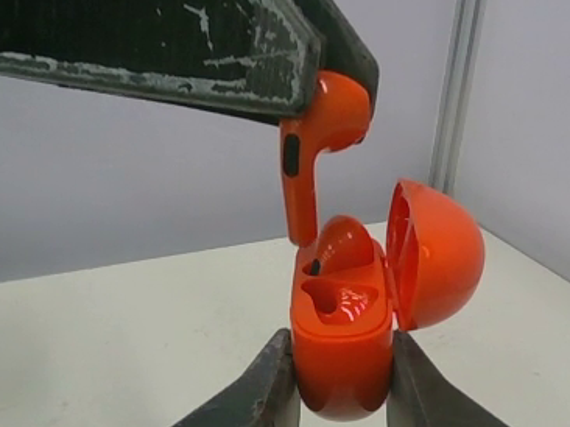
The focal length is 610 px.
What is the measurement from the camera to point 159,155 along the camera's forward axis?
30.50 inches

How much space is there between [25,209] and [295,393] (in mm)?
687

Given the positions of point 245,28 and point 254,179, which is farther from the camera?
point 254,179

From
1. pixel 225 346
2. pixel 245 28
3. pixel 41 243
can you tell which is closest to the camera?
pixel 245 28

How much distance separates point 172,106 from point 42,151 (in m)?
0.154

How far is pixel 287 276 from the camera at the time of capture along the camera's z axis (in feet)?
2.298

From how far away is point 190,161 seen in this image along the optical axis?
794 millimetres

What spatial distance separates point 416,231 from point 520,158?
0.755 meters

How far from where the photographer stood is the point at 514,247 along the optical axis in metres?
0.831

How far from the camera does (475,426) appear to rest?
0.271 feet

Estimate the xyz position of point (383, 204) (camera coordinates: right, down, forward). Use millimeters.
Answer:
(156, -13, 949)

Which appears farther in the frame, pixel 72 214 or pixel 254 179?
pixel 254 179

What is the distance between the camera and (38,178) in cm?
72.9

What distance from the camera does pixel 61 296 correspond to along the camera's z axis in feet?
2.114

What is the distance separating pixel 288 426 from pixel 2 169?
0.681 metres

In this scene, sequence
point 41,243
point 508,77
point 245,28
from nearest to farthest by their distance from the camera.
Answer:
point 245,28, point 41,243, point 508,77

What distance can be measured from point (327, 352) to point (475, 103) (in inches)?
32.77

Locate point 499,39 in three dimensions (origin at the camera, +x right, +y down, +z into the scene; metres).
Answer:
(0.292, -0.236, 0.822)

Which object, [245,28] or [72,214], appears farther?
[72,214]

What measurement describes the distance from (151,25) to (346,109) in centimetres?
3.8

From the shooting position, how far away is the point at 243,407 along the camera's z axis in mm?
94

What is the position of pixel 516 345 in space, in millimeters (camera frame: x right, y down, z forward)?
(236, 133, 588)

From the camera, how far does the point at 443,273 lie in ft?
0.360
